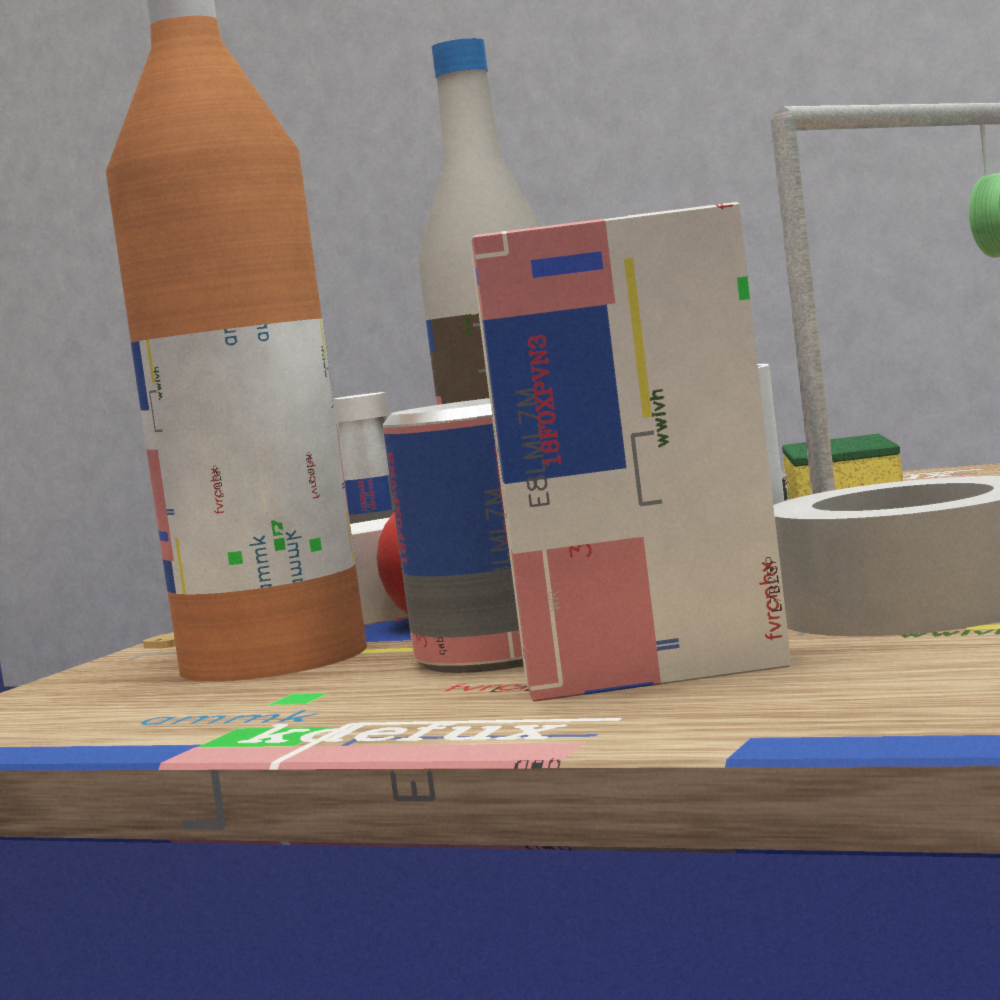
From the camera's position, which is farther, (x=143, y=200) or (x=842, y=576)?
(x=143, y=200)

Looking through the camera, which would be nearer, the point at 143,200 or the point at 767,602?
the point at 767,602

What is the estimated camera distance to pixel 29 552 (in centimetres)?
596.4

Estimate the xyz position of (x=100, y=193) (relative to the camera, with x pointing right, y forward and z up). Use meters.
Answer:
(-1.255, 5.519, 0.963)

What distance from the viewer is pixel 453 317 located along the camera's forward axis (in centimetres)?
97.0

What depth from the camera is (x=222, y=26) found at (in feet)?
16.856

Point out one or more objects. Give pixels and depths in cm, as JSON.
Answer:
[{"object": "bottle", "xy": [231, 365], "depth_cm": 76.8}]

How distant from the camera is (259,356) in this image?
772 millimetres

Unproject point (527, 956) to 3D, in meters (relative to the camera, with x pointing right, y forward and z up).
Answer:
(0.045, 2.868, -0.745)

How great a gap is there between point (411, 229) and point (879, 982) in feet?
9.288

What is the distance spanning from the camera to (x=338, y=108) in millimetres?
4946

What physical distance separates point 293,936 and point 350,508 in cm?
227.9

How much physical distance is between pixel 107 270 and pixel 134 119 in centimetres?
492.7

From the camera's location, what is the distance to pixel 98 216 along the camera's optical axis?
5.539 metres

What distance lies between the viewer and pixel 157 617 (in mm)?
5665

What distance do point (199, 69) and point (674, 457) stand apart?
0.291 meters

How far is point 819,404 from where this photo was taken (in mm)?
888
